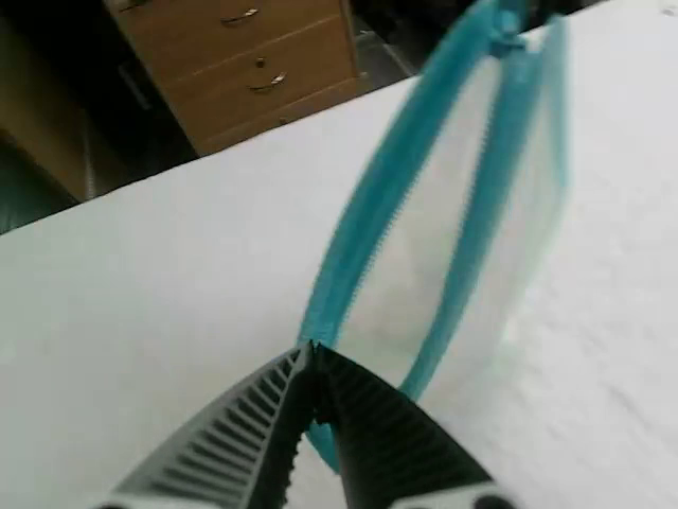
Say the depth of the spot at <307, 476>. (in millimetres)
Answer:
292 mm
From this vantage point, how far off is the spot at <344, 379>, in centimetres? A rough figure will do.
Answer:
12 cm
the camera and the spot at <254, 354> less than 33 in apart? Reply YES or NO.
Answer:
YES
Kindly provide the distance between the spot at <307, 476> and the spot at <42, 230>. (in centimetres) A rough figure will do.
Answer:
30 cm
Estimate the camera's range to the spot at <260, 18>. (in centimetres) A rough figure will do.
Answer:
114 cm
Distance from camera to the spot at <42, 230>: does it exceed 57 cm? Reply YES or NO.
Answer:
NO
